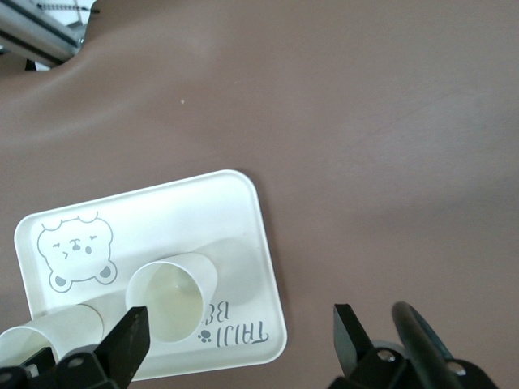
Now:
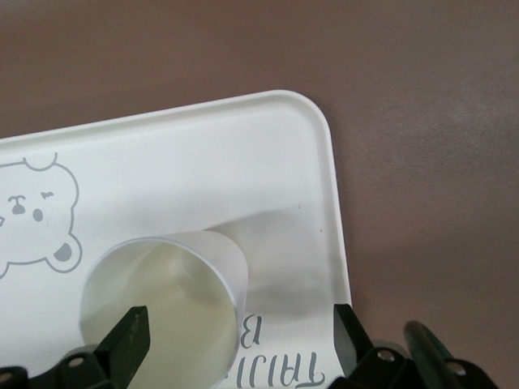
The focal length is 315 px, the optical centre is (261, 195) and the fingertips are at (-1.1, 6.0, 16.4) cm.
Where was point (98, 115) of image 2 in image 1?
[122, 187]
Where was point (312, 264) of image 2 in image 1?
[254, 268]
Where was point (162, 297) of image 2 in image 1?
[167, 294]
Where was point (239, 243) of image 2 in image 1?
[211, 259]
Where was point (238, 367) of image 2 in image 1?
[216, 334]
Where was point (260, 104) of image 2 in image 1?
[216, 177]
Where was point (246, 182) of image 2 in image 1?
[212, 222]
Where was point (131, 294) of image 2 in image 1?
[149, 295]
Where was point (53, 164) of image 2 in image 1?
[96, 218]
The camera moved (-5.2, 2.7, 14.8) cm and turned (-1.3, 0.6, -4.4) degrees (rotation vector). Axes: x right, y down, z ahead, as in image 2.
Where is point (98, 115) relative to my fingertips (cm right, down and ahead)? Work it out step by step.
Same point in image 1: (122, 187)
Lens distortion: small
With the camera's turn undone = (122, 187) rotated by (1.3, -0.6, 4.4) degrees = (119, 169)
Parallax in y = 169 - 115 = 54 px
Pixels from centre = 169 - 195 = -26 px
Depth = (focal length · move down - pixels from centre · move ahead) / parallax = (315 · 2.7 - (-26) · 14.8) / 54 = (850.5 - (-384.8)) / 54 = 1235.3 / 54 = 22.9 cm
Right of the camera = (x - centre x) · depth / focal length = (98 - 261) · 22.9 / 315 = -11.8 cm
Down from the camera = (y - centre y) · depth / focal length = (115 - 195) · 22.9 / 315 = -5.8 cm
From the fingertips = (right, down, depth) - fingertips = (-11.8, -5.8, 22.9) - (-1.1, 6.0, 16.4) = (-10.7, -11.8, 6.5) cm
Between the fingers? no
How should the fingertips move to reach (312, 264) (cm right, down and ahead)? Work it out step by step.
Same point in image 1: (254, 268)
Lens distortion: small
With the camera's turn undone = (254, 268) rotated by (1.3, -0.6, 4.4) degrees = (245, 260)
Parallax in x = 245 - 312 = -67 px
Pixels from centre = 245 - 261 = -16 px
Depth = (focal length · move right - pixels from centre · move ahead) / parallax = (315 · (-5.2) - (-16) · 14.8) / (-67) = (-1638 - (-236.8)) / (-67) = -1401.2 / (-67) = 20.9 cm
Right of the camera = (x - centre x) · depth / focal length = (312 - 261) · 20.9 / 315 = 3.4 cm
Down from the camera = (y - centre y) · depth / focal length = (264 - 195) · 20.9 / 315 = 4.6 cm
From the fingertips = (right, down, depth) - fingertips = (3.4, 4.6, 20.9) - (-1.1, 6.0, 16.4) = (4.5, -1.4, 4.5) cm
Between the fingers? no
